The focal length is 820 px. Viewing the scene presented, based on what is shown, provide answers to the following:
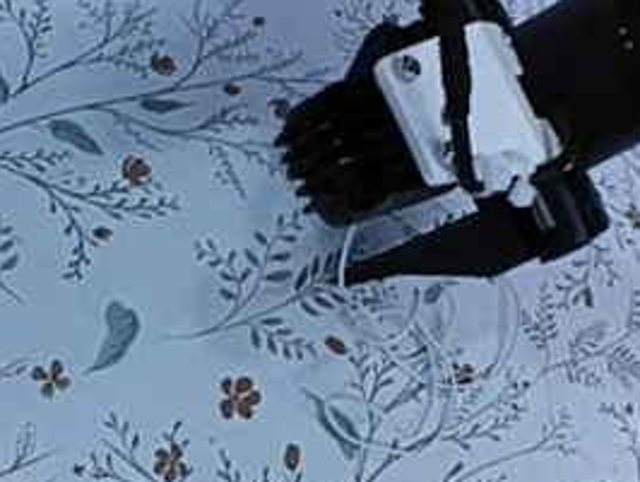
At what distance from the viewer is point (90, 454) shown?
0.840ft

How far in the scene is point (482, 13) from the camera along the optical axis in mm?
278

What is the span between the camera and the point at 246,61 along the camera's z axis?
35.4cm

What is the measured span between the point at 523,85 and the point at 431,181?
77 mm

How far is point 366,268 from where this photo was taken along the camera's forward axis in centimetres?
30.9

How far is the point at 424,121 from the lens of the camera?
8.23 inches

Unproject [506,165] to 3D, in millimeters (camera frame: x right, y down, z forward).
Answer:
(55, -22, 238)

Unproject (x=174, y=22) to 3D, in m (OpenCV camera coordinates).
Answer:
(-0.062, -0.095, 0.343)

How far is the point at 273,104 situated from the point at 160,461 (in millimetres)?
161

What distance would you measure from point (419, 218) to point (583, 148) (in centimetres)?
11.3

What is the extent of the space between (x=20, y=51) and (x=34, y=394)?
13.5cm

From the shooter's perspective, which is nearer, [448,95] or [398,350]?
[448,95]

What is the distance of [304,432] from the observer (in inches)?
11.75

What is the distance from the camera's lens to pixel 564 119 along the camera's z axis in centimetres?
25.9

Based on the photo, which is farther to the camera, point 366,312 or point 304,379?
point 366,312

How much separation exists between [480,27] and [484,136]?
3.6cm

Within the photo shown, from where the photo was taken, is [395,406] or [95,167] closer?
[95,167]

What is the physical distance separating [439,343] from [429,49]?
0.158 meters

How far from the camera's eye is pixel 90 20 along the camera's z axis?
322 millimetres

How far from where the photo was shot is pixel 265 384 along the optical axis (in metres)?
0.298

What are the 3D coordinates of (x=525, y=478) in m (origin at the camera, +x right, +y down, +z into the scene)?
(0.091, 0.103, 0.343)

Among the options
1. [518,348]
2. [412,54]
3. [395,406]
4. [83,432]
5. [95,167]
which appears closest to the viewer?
[412,54]

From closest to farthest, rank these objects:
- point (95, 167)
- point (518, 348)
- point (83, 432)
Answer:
1. point (83, 432)
2. point (95, 167)
3. point (518, 348)
